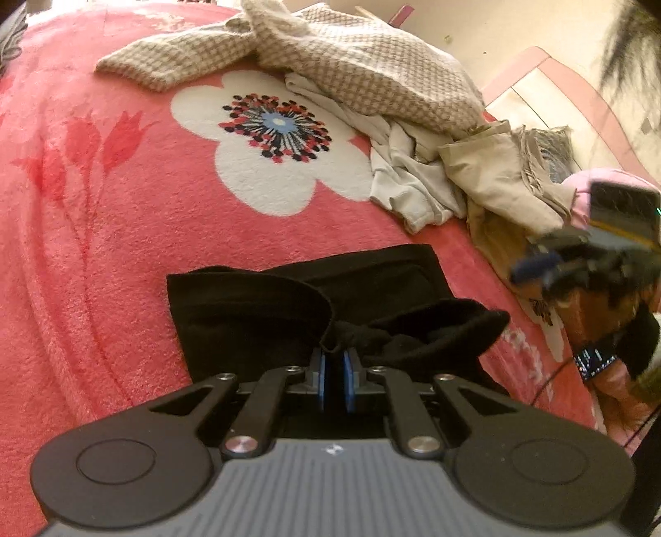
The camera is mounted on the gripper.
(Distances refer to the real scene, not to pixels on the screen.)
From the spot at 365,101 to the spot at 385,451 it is 403 mm.
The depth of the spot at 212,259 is 179 mm.
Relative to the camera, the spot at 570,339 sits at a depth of 447 mm.
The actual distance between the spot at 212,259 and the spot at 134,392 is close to 93 mm.
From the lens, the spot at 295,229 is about 227 mm away.
